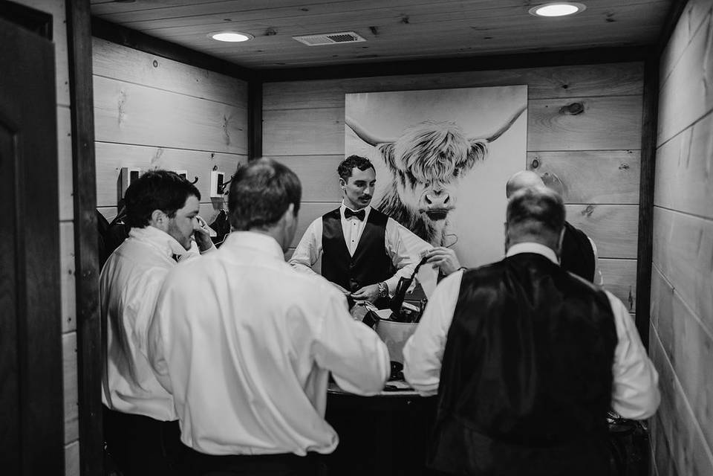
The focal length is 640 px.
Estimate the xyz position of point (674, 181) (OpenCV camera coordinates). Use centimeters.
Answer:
(136, -24, 272)

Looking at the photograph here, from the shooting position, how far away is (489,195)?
4.19 m

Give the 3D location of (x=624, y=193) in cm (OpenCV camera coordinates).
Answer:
(165, -27, 392)

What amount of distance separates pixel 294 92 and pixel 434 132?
1.09 metres

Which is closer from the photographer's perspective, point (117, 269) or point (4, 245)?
point (4, 245)

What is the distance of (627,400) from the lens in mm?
1807

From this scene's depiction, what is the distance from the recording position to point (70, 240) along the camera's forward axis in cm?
220

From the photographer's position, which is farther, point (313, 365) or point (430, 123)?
point (430, 123)

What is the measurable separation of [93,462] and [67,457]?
106 millimetres

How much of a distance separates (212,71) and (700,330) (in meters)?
3.31

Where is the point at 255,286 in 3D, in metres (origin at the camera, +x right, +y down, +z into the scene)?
(-0.28, 0.13, 1.75)

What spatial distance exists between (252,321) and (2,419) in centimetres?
70

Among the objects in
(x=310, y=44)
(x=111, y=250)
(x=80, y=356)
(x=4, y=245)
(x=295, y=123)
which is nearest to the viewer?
(x=4, y=245)

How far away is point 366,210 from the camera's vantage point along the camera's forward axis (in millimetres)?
4227

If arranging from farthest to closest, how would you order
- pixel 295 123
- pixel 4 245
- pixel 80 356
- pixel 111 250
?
1. pixel 295 123
2. pixel 111 250
3. pixel 80 356
4. pixel 4 245

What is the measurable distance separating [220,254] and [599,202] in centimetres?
287

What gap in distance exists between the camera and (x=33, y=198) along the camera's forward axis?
5.69 ft

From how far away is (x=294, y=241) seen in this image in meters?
4.76

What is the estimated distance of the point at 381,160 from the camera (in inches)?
173

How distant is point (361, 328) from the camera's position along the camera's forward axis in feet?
5.81

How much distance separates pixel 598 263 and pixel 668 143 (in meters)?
0.99

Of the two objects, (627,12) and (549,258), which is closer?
(549,258)

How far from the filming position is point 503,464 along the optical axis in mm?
1794
